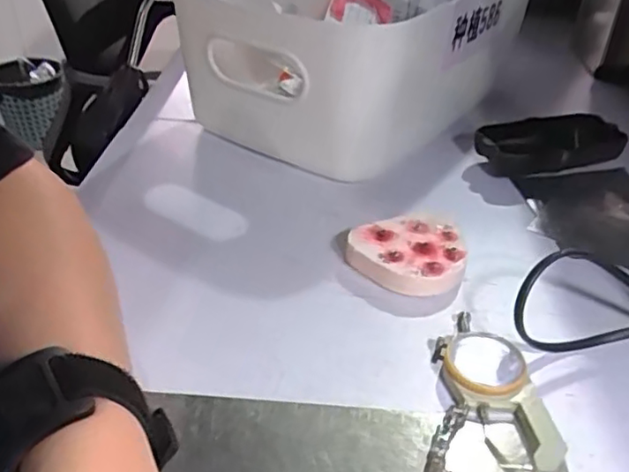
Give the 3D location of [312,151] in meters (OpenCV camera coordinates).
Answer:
(-0.001, -0.062, 0.449)

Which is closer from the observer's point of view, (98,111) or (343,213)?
(343,213)

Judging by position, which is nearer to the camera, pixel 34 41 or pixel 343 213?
pixel 343 213

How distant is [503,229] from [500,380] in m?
0.146

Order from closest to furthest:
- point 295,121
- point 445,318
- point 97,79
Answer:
point 445,318 < point 295,121 < point 97,79

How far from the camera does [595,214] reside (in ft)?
1.433

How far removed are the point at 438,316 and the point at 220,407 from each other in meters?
0.130

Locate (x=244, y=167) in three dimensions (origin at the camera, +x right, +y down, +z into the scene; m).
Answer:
(-0.053, -0.052, 0.470)

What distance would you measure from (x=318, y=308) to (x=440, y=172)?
18.3 centimetres

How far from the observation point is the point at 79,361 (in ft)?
0.712

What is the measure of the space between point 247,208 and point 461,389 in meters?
0.195

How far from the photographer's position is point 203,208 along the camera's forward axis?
419mm

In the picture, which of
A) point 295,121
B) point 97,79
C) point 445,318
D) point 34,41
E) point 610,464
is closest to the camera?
point 610,464

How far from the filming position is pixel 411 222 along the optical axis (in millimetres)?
387

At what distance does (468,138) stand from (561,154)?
3.27 inches

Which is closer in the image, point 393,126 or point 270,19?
point 270,19

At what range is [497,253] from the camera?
0.390 meters

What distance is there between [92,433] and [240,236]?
21.3 cm

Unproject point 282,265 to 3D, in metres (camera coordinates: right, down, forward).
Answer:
(-0.020, 0.018, 0.378)

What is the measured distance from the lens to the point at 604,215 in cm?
43.1

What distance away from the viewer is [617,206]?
434 millimetres

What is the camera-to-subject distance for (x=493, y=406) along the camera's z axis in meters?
0.285

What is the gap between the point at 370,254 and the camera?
35.8 centimetres
